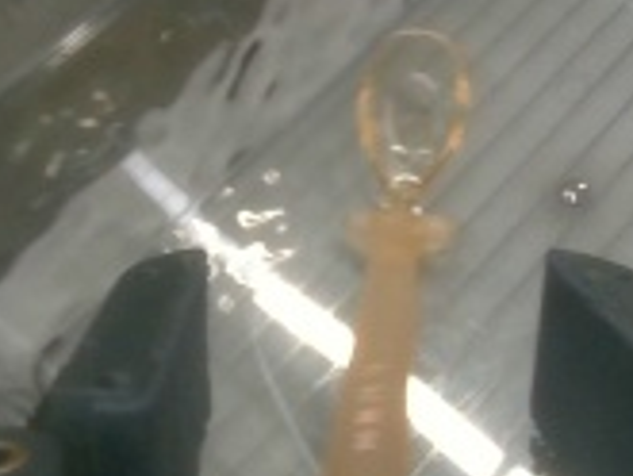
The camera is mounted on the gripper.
camera range to pixel <90, 97> (mm) = 174
depth to pixel <324, 381> (mm) = 199
range to pixel <393, 97> (mm) = 233
